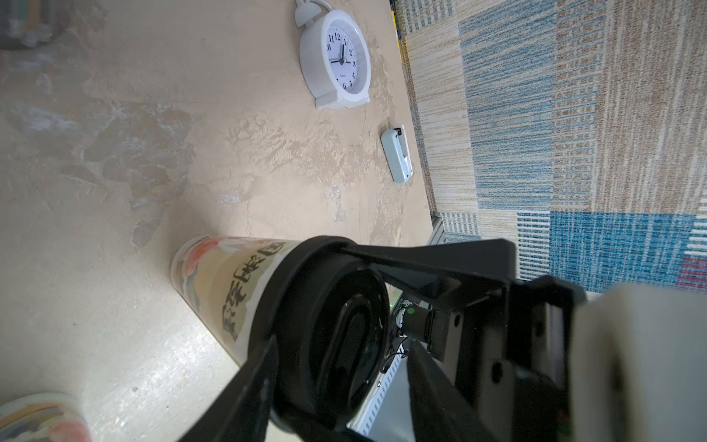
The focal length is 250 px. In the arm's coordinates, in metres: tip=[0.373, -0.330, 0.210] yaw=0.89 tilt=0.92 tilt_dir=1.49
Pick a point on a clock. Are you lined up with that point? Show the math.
Clock: pixel (335, 59)
Spot straight below the gripper: (318, 342)
Error right in the image: about 0.157 m
Error up in the image: about 0.234 m
Image right, in the arm's axes = (cos(yaw), sin(yaw)) = (cos(0.89), sin(0.89)) = (0.629, 0.777)
Image up, in the arm's axes = (-sin(yaw), cos(yaw)) = (-0.777, 0.629)
Move = error right * image right + error up * image up = 0.157 * (0.629, 0.777) + 0.234 * (-0.777, 0.629) = (-0.083, 0.269) m
Target = tip + move = (0.373, -0.330) + (-0.083, 0.269) = (0.290, -0.061) m
Distance to move = sqrt((-0.083)^2 + 0.269^2) = 0.282 m
Lined up (within 0.02 m)? 0.282 >= 0.02, so no
